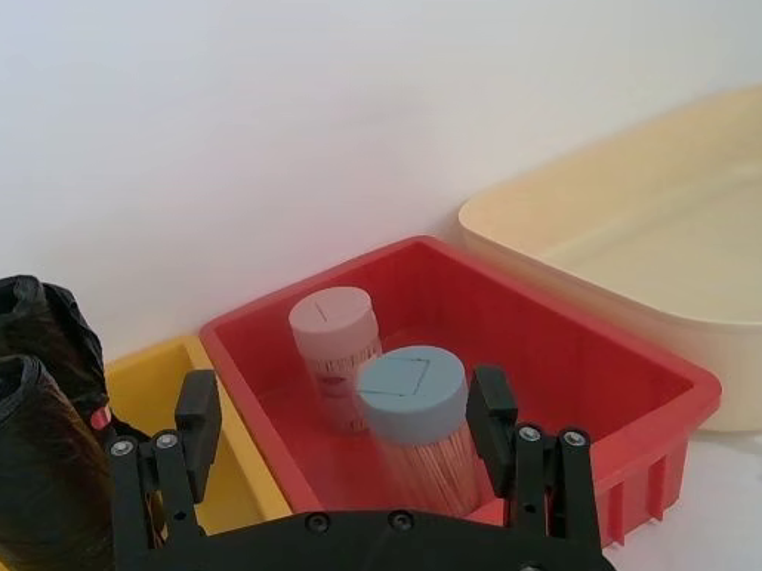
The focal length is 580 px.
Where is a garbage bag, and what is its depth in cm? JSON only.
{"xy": [8, 453], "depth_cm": 17.3}
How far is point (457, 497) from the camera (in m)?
0.288
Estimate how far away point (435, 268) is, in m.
0.424
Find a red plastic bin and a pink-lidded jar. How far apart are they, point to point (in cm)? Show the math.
Red plastic bin: at (580, 372), depth ≈ 31.0 cm
Pink-lidded jar: at (333, 321), depth ≈ 33.9 cm
Gap across the image ≈ 13.5 cm
Depth gap = 33.9 - 31.0 = 2.9 cm
Total distance = √(gap across the image² + depth gap²) = √(13.5² + 2.9²) = 13.8 cm
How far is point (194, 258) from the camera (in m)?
0.374
